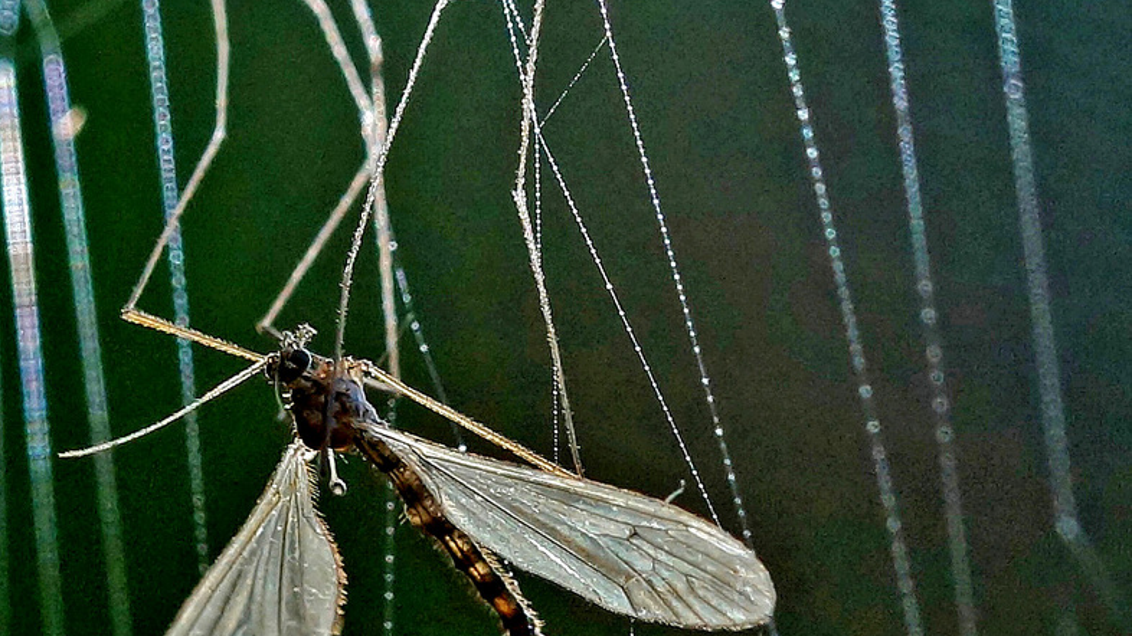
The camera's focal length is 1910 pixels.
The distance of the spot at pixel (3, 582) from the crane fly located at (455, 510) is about 1.5 cm.
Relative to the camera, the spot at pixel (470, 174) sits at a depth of 4.0 cm.
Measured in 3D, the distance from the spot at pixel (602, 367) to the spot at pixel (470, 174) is 0.5 cm.
